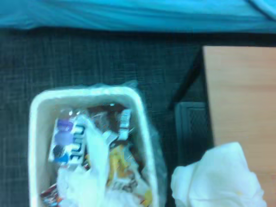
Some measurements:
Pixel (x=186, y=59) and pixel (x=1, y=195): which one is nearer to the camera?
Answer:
Should be pixel (x=1, y=195).
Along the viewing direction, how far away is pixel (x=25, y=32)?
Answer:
1.112 m, roughly.
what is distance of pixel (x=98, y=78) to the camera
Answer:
Looks like 1.085 m.
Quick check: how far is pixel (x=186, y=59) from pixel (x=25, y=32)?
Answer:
Around 0.703 m, point to point.
